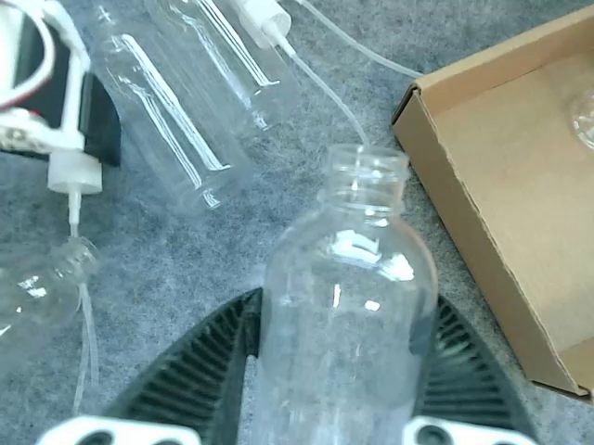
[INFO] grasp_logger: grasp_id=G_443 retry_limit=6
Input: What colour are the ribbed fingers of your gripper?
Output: Black
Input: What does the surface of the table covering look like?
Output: Mottled, felt-like texture
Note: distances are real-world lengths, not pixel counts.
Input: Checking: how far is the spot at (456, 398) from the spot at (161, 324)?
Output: Roughly 152 mm
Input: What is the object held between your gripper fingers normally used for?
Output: Holding liquids
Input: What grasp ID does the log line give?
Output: The log line gives the grasp ID as G_443.
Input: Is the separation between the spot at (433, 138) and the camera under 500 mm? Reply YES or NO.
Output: YES
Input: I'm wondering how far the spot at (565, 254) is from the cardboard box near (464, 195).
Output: Roughly 80 mm
